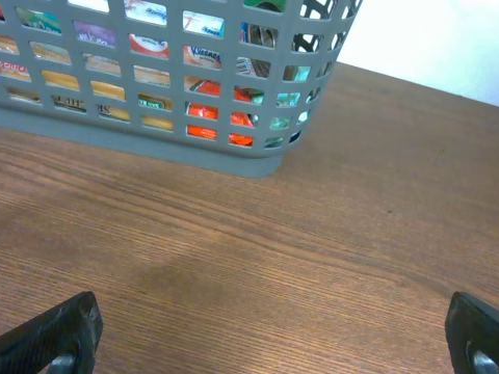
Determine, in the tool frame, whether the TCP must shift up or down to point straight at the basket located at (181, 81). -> up
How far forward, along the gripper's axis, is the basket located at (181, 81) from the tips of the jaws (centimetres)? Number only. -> 18.8
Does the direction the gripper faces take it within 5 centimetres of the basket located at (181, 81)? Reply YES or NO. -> NO.
